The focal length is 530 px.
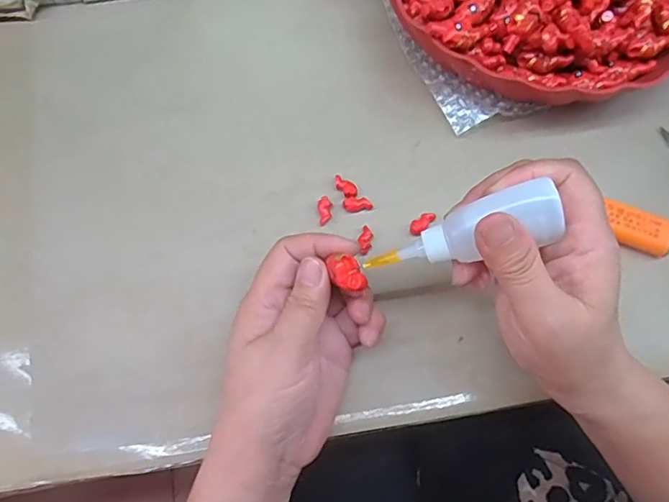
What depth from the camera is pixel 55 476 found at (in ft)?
0.929

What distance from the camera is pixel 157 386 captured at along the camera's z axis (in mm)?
297

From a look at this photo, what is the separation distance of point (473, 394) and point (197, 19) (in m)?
0.326

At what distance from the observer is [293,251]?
0.902 ft

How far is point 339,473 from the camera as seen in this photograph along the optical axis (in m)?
0.467

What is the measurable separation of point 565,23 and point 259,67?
0.207 meters

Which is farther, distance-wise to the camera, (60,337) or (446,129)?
(446,129)

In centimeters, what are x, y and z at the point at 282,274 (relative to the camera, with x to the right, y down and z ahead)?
(-2.7, 1.2, 27.2)

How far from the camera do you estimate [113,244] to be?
1.053 ft

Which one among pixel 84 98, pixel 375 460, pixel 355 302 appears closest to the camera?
pixel 355 302

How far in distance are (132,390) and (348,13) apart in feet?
1.001

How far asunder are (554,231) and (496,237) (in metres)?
0.031

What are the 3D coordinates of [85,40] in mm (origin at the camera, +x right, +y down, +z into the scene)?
(-179, -151, 376)

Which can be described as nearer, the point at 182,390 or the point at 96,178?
the point at 182,390

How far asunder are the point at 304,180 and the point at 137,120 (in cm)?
12.2

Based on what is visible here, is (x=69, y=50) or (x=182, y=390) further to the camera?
(x=69, y=50)

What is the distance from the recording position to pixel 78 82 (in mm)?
366

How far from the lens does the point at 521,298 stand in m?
0.228

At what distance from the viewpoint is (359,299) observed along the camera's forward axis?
279mm

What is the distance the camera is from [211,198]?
338mm

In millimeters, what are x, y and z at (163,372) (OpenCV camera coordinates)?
(-97, 69, 299)

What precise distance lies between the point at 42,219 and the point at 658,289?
0.388 m

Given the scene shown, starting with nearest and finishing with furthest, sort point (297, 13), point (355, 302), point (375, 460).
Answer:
point (355, 302) → point (297, 13) → point (375, 460)
